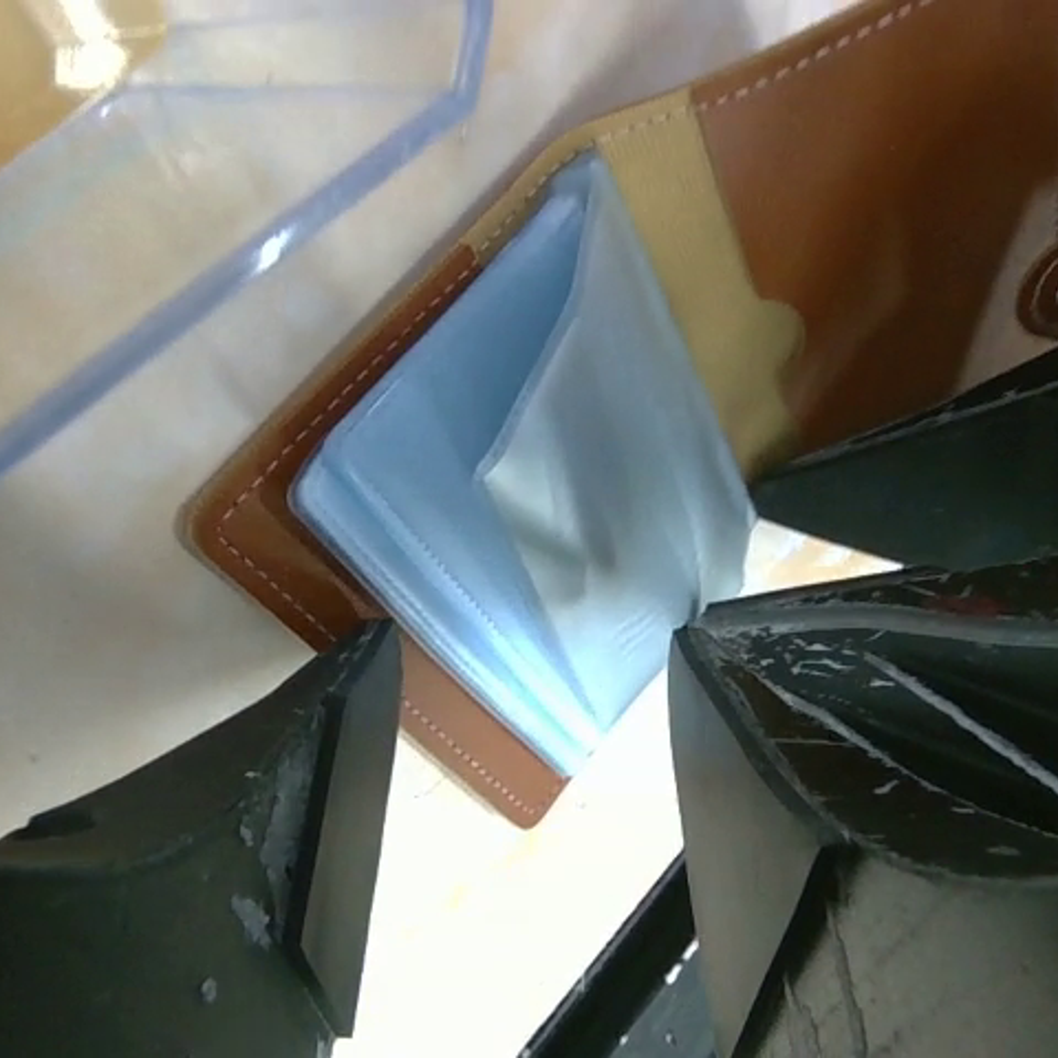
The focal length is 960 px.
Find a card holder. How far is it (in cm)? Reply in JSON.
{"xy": [521, 490], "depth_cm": 15.2}
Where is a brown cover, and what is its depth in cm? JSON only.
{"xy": [891, 131], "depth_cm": 15.3}
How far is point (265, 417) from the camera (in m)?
0.13
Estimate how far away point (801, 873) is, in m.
0.07
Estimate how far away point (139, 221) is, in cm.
11.4
